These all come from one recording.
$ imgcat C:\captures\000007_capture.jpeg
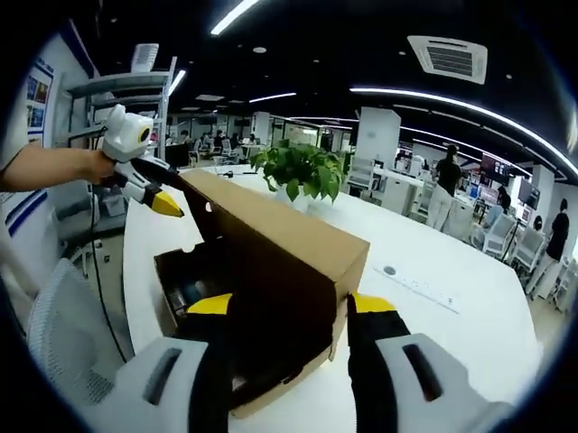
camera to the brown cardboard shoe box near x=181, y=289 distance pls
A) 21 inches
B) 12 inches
B)
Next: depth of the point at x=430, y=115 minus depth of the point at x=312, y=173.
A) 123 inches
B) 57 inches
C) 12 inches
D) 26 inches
A)
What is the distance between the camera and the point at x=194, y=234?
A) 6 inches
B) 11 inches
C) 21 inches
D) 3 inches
C)
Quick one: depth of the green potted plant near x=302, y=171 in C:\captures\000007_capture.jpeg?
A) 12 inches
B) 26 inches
B)
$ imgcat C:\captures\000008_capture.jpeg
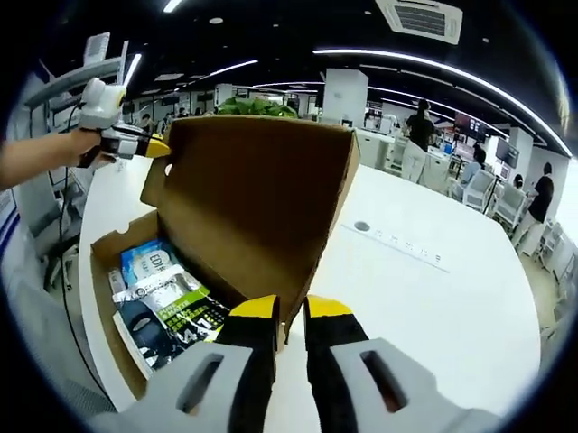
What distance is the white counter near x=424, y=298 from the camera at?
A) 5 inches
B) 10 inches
B)
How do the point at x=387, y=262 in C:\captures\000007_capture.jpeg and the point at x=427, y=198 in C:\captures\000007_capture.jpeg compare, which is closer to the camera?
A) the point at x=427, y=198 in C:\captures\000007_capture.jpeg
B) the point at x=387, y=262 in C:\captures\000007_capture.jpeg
B)
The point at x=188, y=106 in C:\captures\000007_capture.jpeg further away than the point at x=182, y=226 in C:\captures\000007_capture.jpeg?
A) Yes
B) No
A)
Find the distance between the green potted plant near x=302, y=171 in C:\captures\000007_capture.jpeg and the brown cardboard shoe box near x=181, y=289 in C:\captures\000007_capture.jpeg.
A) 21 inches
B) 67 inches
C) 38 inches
A)
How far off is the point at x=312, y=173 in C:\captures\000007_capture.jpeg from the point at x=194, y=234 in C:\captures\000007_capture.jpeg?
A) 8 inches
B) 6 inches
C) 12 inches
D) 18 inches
D)
